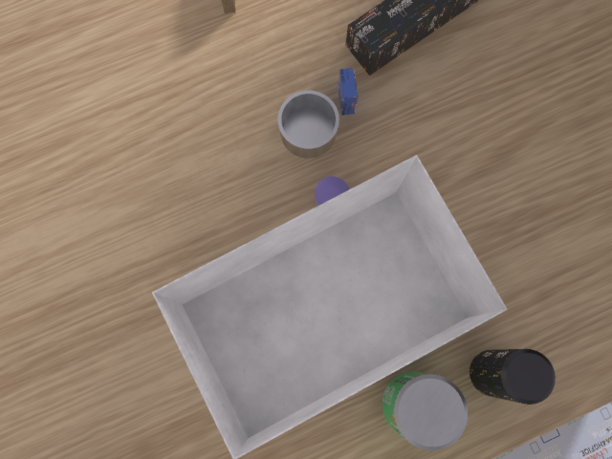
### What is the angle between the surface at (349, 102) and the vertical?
0 deg

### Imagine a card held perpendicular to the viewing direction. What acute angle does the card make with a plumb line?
79 deg

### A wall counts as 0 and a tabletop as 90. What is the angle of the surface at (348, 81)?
90 deg

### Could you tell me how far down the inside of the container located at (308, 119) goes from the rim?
0.040 metres

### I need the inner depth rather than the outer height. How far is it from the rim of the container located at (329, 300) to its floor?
0.148 metres

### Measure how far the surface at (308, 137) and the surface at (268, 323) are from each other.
0.236 metres

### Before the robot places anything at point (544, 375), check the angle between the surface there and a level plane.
0 deg

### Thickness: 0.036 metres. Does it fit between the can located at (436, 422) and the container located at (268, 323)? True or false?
False

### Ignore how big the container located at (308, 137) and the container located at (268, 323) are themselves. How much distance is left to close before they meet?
0.083 metres

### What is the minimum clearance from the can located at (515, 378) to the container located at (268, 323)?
0.040 metres

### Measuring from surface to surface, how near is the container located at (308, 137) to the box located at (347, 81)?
0.010 metres

